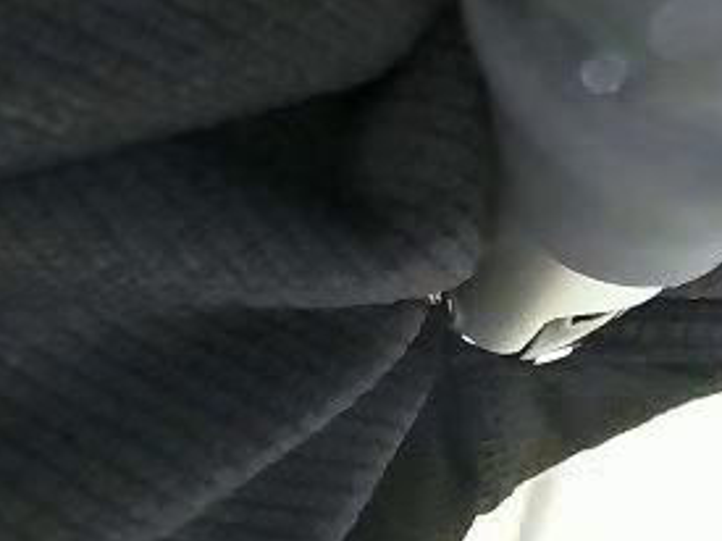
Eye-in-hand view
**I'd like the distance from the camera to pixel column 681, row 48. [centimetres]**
roughly 5.9 centimetres

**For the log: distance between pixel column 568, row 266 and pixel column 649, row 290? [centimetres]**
roughly 1.1 centimetres

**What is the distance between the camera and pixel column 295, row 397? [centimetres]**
roughly 6.7 centimetres

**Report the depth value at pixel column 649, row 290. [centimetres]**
roughly 7.8 centimetres

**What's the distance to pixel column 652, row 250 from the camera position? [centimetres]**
roughly 7.2 centimetres

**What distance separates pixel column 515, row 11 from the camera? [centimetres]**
roughly 6.5 centimetres

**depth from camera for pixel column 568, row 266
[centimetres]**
roughly 7.2 centimetres

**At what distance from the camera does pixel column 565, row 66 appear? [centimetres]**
roughly 6.5 centimetres

